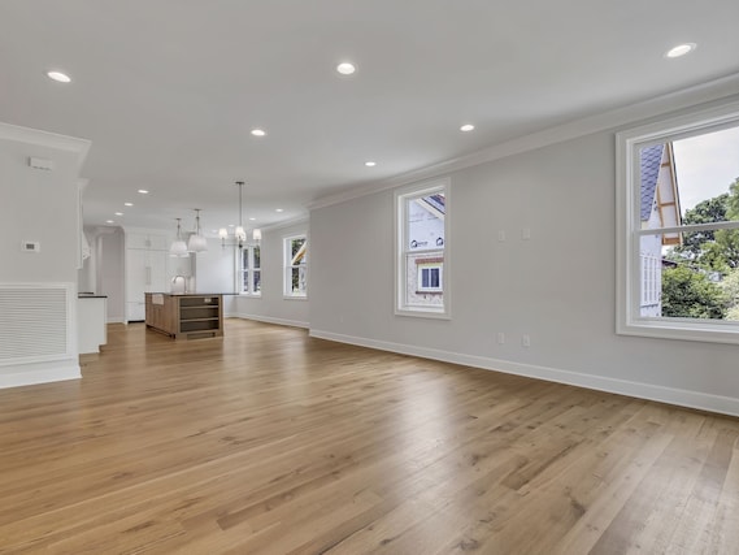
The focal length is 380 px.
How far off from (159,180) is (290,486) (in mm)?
5456

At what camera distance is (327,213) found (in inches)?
288

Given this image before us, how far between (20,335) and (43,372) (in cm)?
45

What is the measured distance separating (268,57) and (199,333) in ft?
20.4

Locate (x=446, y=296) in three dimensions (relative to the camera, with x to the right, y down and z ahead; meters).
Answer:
(1.05, 0.27, 5.22)

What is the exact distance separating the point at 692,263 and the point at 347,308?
4.88 m

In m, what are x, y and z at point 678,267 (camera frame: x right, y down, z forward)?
(2.82, -0.09, 3.46)

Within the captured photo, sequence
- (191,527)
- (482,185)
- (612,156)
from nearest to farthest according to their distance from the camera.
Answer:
(191,527), (612,156), (482,185)

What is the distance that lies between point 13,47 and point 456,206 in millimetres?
4380

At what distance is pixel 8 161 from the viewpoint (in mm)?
4036

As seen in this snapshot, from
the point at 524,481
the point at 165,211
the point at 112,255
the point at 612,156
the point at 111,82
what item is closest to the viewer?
the point at 524,481

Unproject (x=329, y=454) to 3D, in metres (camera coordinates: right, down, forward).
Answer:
(-0.25, 1.11, 2.42)

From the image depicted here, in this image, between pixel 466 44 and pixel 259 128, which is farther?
pixel 259 128

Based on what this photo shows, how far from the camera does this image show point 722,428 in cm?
280

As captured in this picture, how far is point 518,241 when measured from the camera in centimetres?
445

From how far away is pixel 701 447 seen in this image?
249 centimetres

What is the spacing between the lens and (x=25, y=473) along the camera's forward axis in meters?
2.19

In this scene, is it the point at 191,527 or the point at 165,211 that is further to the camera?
the point at 165,211

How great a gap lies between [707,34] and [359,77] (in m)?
2.34

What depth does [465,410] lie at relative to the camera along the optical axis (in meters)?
3.22

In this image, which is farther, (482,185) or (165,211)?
(165,211)

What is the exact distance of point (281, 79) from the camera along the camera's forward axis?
9.96 feet

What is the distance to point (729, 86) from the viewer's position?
3.04m
